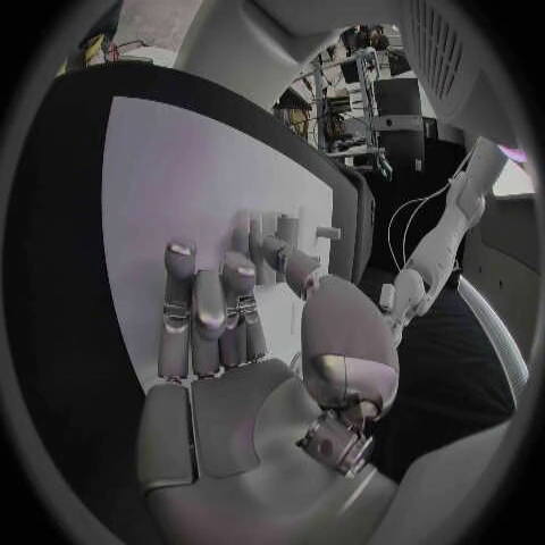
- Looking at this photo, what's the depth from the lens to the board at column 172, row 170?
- 89 mm
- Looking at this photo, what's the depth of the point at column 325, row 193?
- 288 mm
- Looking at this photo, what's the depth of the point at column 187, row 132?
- 90 mm
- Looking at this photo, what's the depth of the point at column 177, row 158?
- 90 mm
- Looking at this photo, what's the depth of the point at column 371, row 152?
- 753 mm
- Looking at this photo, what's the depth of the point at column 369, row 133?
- 748 mm
